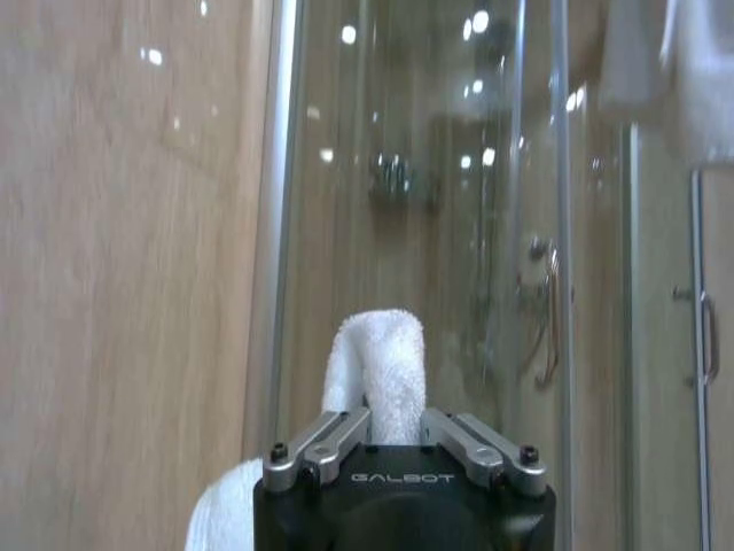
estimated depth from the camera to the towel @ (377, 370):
0.191 meters
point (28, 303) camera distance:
0.299 meters
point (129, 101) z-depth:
0.377 meters
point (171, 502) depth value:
0.402 meters
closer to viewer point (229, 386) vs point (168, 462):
Point (168, 462)
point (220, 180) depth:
0.477 meters
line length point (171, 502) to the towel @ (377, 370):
0.339 meters
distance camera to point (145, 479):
0.378 meters
